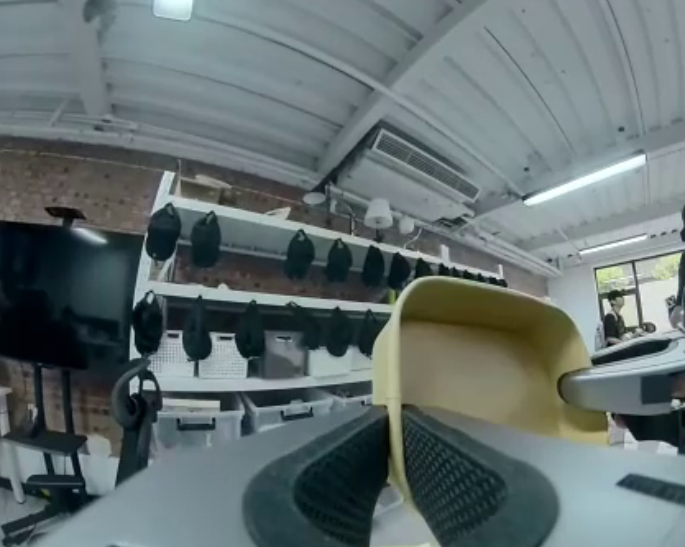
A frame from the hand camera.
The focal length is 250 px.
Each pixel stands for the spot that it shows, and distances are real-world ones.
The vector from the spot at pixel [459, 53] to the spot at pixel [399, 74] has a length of 0.40 m.
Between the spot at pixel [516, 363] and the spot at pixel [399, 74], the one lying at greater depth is the spot at pixel [399, 74].
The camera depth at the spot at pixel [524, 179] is 2.17 m.
